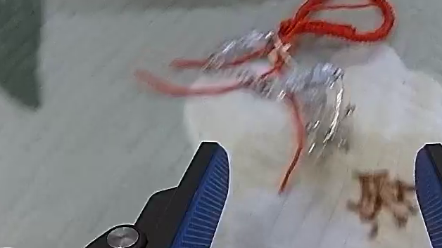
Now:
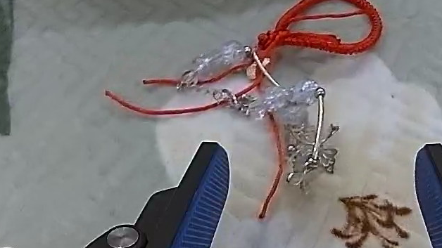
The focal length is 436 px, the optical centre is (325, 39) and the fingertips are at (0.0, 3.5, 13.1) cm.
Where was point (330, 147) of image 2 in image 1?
[346, 126]
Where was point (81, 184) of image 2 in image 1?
[107, 159]
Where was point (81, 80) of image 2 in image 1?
[110, 60]
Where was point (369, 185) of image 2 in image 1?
[381, 163]
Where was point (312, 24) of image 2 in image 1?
[329, 14]
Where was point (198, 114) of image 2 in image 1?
[223, 94]
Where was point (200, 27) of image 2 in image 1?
[224, 13]
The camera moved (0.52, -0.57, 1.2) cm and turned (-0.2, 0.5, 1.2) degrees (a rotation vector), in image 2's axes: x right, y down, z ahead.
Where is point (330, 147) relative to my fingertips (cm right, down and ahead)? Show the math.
Match in image 1: (346, 126)
Lens distortion: small
Corrected for the turn = (346, 126) rotated by (0.2, -0.5, -1.2) degrees = (344, 124)
Shift in y = 124 − 147 = -23 px
Pixels from centre = 124 − 39 = 85 px
Depth = (focal length × move down − pixels from centre × move ahead) ÷ shift = (436 × (-0.57) − 85 × 1.2) ÷ (-23) = (-248.52 − 102) ÷ (-23) = -350.52 ÷ (-23) = 15.2 cm
Right of the camera = (x − centre x) × depth ÷ focal length = (330 − 325) × 15.2 ÷ 436 = 0.2 cm
Down from the camera = (y − centre y) × depth ÷ focal length = (147 − 39) × 15.2 ÷ 436 = 3.8 cm
Offset = (right, down, depth) − fingertips = (0.2, 3.8, 15.2) − (0.0, 3.5, 13.1) = (0.2, 0.3, 2.1) cm
Would closing now pinch that exact spot? no
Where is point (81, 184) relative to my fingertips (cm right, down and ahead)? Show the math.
Match in image 1: (107, 159)
Lens distortion: too large to triangulate
Estimated depth ≈ 11.9 cm
Right of the camera ≈ -7.9 cm
Down from the camera ≈ 4.7 cm
Offset = (right, down, depth) − fingertips = (-7.9, 4.7, 11.9) − (0.0, 3.5, 13.1) = (-7.9, 1.2, -1.2) cm
Would closing now pinch that exact spot? no
